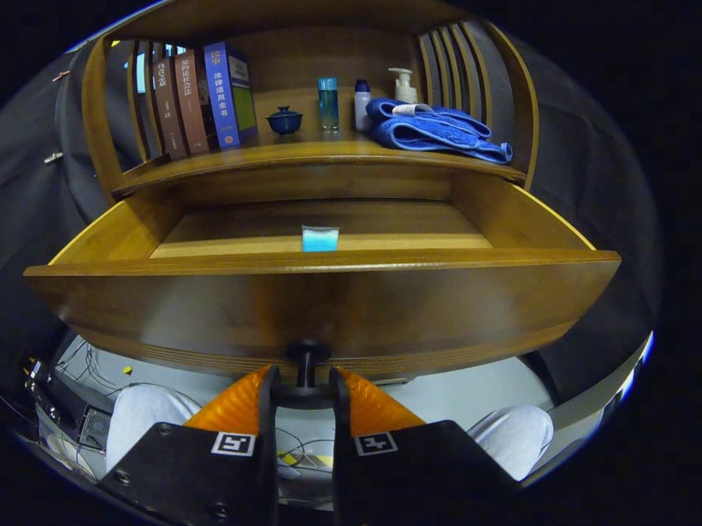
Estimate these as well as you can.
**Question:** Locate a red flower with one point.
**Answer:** not in frame

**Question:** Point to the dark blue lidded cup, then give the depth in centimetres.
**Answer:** (285, 120), 40.5 centimetres

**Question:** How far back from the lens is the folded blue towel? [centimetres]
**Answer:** 26.9 centimetres

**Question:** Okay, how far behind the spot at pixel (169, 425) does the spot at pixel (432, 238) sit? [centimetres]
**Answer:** 28.1 centimetres

